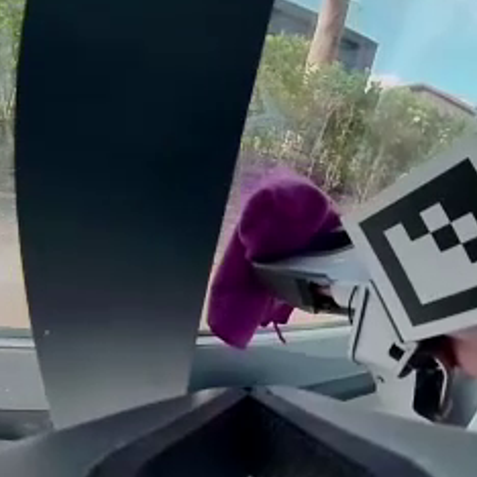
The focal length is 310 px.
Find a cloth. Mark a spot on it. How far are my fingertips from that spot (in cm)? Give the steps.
Where the fingertips would meet: pixel (262, 378), depth ≈ 11.0 cm
Cloth: pixel (266, 243), depth ≈ 22.4 cm
Ahead = object depth - fingertip depth = 22.4 - 11.0 = 11.4 cm
Right of the fingertips ≈ 1.0 cm
Down from the fingertips ≈ -4.9 cm
Straight-line distance = √(ahead² + right² + down²) = √(11.4² + 1.0² + (-4.9)²) = 12.4 cm
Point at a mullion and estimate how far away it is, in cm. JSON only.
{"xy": [157, 19], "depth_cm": 7.6}
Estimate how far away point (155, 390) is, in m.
0.145
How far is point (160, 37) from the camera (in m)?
0.079
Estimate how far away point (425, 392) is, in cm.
16.2
